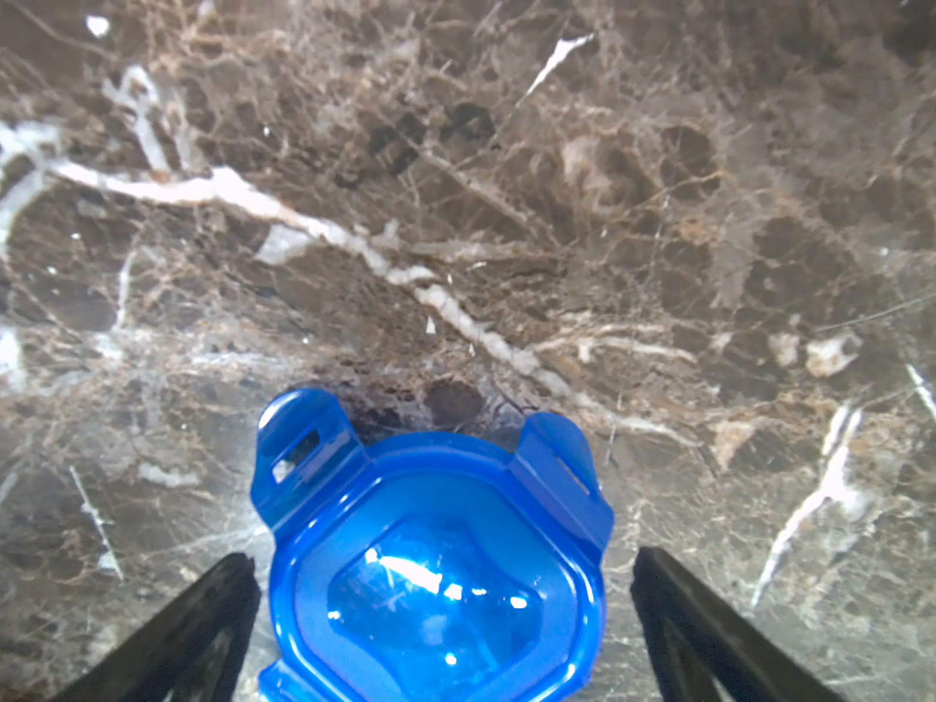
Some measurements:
Q1. Move the end effector until it points at the blue lid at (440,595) — how far in each direction, sideways and vertical? Measure in inches.
A1. left: 0.1 in and down: 0.2 in

